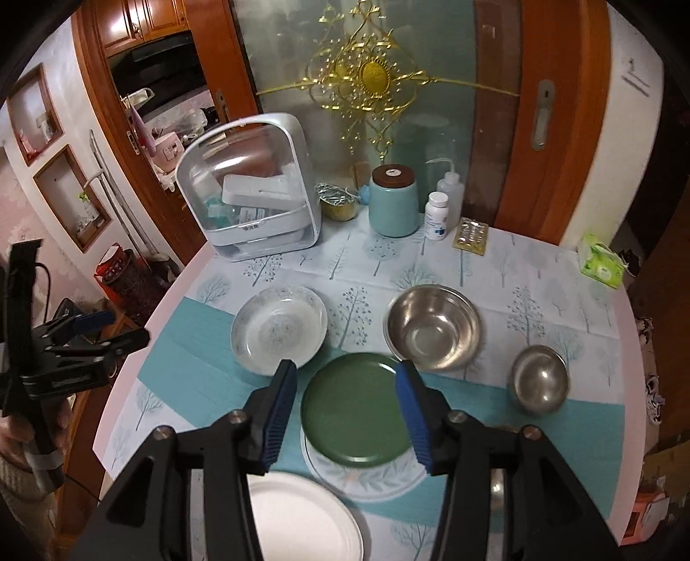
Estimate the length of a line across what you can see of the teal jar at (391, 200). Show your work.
Actual size ≈ 10.1 cm
Endpoints: (368, 202), (418, 199)
Size in pixels = √((418 − 368)² + (202 − 199)²) = 50 px
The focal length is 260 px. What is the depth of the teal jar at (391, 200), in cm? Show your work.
Depth = focal length × actual size ÷ size in pixels = 260 × 10.1 ÷ 50 = 52.5 cm
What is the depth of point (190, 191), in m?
0.425
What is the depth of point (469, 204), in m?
0.582
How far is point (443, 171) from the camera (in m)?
0.509
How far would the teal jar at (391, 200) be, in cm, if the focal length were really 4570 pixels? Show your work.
Depth = focal length × actual size ÷ size in pixels = 4570 × 10.1 ÷ 50 = 923.1 cm
